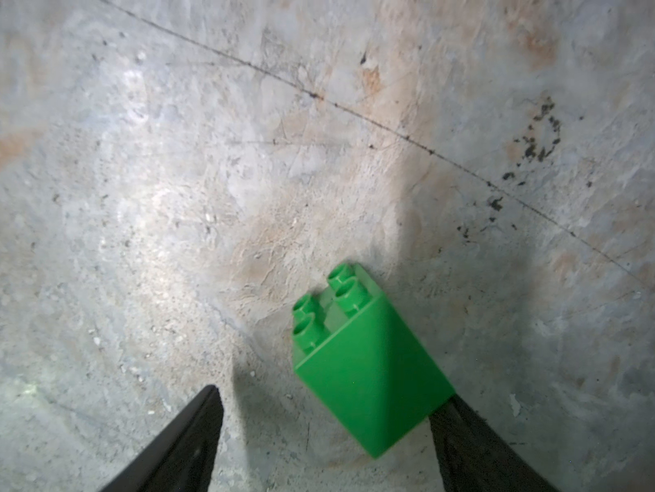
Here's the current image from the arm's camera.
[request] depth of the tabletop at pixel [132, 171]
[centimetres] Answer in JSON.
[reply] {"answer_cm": 9.0}
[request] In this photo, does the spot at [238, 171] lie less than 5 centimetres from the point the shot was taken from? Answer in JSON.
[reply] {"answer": false}
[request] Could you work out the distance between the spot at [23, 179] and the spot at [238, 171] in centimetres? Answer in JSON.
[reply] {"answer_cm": 6.8}
